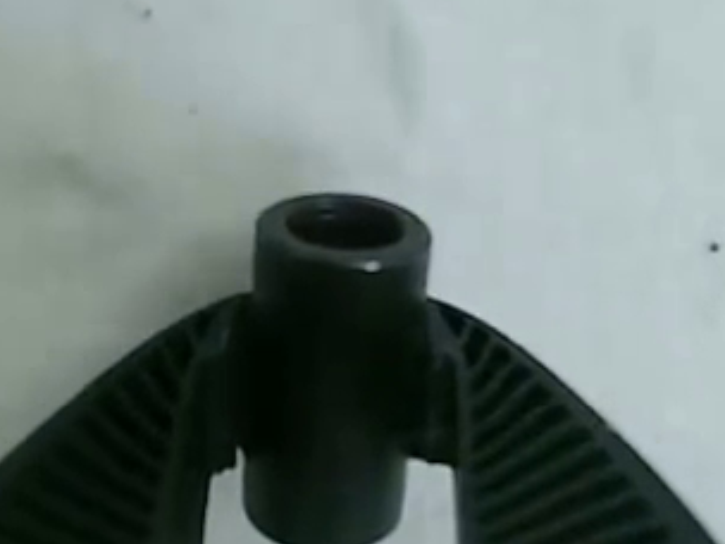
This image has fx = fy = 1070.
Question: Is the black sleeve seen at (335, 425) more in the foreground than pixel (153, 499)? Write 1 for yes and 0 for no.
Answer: 0

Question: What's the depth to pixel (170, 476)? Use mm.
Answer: 103 millimetres

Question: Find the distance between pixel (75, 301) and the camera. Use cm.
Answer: 13.5 centimetres

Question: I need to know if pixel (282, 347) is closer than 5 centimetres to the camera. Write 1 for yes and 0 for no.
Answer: 0

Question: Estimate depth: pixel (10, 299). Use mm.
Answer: 133 millimetres

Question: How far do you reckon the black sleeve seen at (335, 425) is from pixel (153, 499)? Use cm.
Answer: 2.9 centimetres

